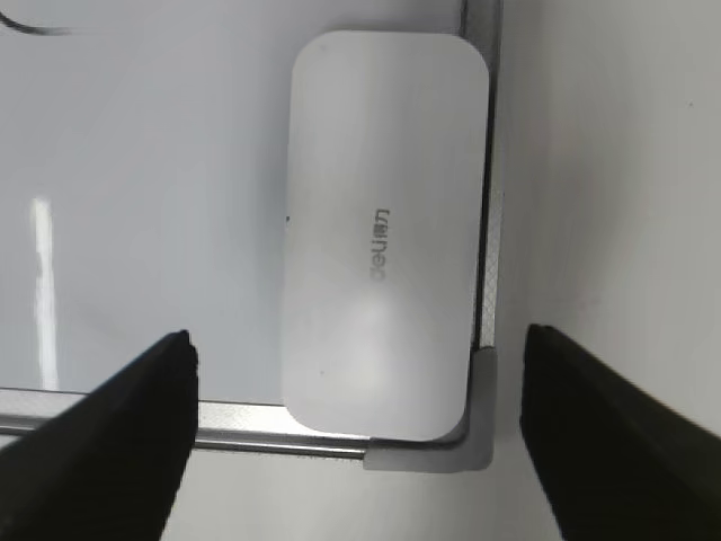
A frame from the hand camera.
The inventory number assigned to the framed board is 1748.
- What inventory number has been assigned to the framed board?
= 1748
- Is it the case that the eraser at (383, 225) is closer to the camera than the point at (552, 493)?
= no
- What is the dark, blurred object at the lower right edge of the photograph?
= A gripper finger
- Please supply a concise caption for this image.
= White eraser on the corner of a framed whiteboard
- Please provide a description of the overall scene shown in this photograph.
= A white, rounded rectangular object bearing a printed logo rests on the corner of a pale board with a metallic frame and a grey corner piece. The board lies on a light-coloured surface. Two dark, blurred gripper fingers are visible at the lower left and lower right.
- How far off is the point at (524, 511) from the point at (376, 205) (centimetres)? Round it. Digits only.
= 14
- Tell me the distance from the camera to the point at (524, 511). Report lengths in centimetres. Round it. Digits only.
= 22
